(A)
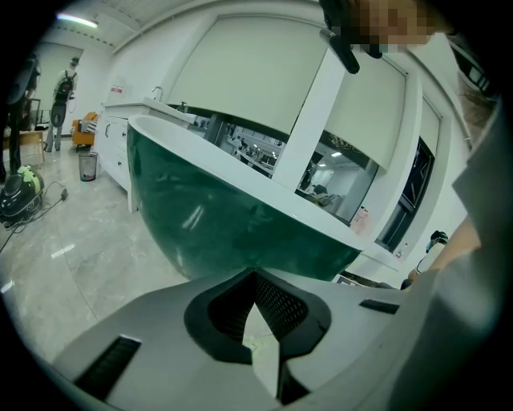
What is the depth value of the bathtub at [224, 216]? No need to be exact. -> It's roughly 0.29m from the lens.
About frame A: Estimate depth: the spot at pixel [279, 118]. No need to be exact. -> About 0.88m from the camera.
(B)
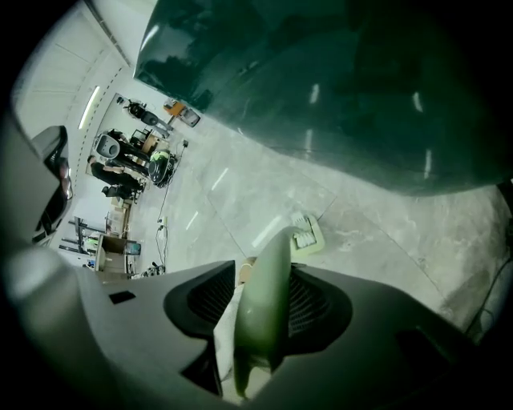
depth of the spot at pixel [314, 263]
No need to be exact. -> It's 0.34m away.
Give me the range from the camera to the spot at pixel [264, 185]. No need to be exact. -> The depth is 0.52m.
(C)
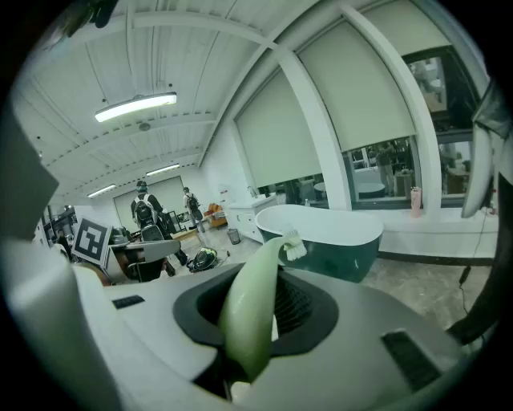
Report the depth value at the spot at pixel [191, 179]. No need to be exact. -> Maybe 5.20m.
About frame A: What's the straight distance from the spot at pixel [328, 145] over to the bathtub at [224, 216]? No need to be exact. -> It's about 1.31m.
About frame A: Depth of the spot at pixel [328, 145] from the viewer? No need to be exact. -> The depth is 1.07m.
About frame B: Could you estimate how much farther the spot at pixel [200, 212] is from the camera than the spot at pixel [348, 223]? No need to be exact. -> 0.40m.
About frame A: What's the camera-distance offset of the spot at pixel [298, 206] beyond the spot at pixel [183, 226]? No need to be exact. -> I'd say 0.53m.
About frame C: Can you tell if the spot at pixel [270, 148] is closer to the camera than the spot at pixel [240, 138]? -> Yes
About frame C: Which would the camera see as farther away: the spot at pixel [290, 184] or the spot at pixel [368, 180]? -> The spot at pixel [290, 184] is deeper.
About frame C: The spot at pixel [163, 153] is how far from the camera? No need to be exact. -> About 3.23m.
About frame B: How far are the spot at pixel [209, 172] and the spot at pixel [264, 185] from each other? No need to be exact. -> 0.48m or so.
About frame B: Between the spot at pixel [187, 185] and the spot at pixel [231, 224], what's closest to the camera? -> Going with the spot at pixel [231, 224].
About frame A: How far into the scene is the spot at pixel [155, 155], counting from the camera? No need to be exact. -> Depth: 0.23m.
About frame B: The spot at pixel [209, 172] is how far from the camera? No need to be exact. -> Around 0.79m.
